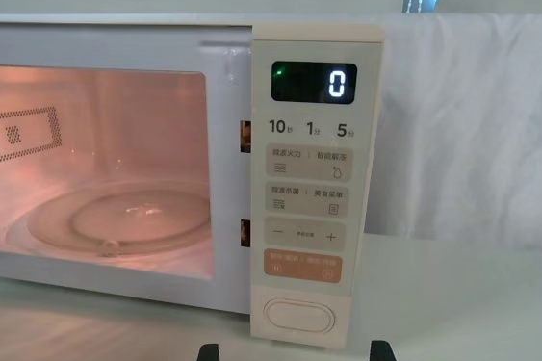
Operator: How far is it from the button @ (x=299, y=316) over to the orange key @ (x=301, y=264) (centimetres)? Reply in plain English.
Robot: A string stretched from the button to the orange key would measure 4.8 cm.
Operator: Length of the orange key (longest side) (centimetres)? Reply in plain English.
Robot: The physical length of the orange key comes to roughly 5.9 cm.
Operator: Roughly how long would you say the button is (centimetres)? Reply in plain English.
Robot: From one end to the other, the button is roughly 5.6 cm.
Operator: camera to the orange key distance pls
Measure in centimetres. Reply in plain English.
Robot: The camera is separated from the orange key by 28.5 cm.
